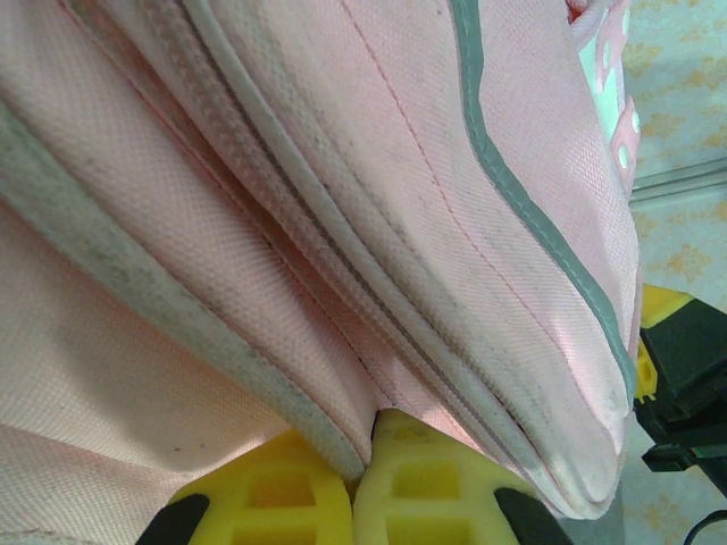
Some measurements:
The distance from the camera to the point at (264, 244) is seven centimetres.
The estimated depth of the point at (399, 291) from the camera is eight centimetres.
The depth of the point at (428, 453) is seven centimetres.
